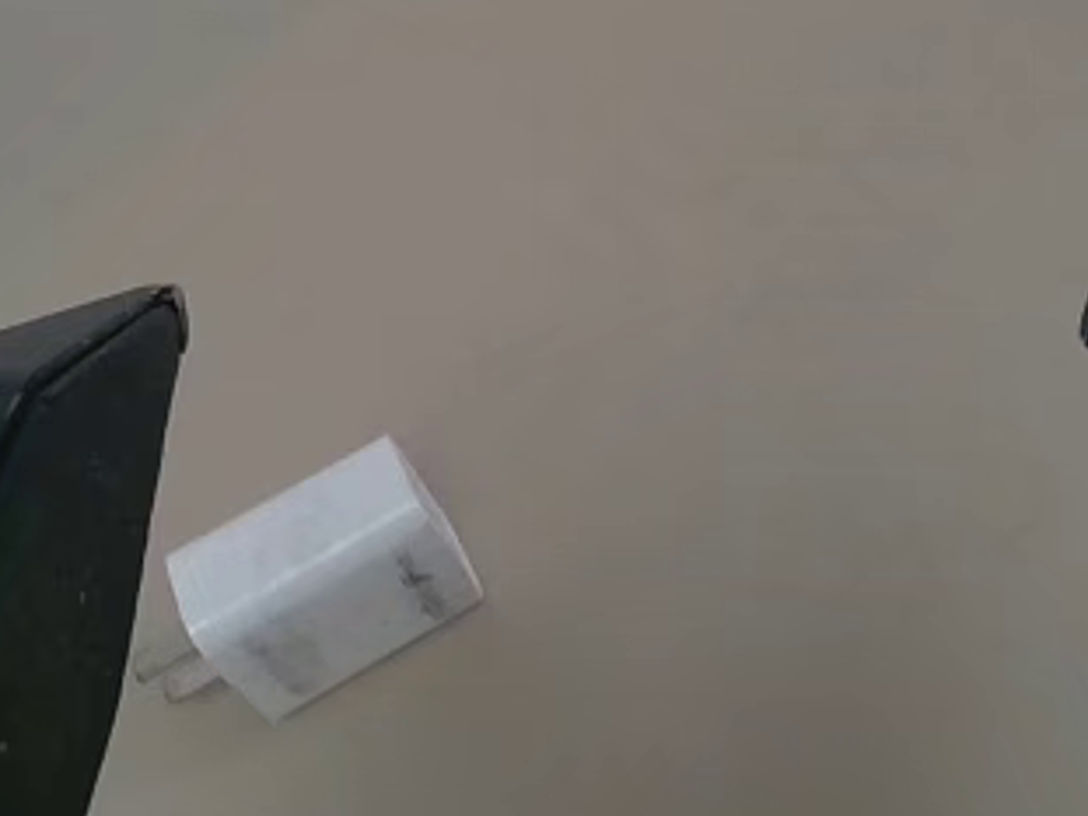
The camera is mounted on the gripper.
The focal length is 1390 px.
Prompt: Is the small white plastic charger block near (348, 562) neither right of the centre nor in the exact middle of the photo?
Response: Yes

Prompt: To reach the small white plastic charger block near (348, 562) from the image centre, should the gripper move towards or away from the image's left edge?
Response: Towards

